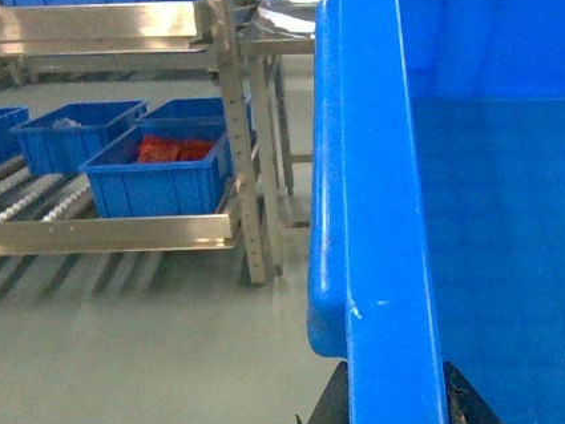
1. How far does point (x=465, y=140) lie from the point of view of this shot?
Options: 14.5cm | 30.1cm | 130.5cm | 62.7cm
30.1cm
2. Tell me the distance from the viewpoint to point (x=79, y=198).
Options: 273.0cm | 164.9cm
164.9cm
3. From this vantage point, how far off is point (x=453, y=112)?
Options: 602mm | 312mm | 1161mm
312mm
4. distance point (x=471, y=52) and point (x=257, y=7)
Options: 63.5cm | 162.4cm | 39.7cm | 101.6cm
162.4cm
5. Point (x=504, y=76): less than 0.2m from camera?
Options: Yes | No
No
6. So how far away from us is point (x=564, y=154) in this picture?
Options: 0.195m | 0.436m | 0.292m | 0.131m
0.292m
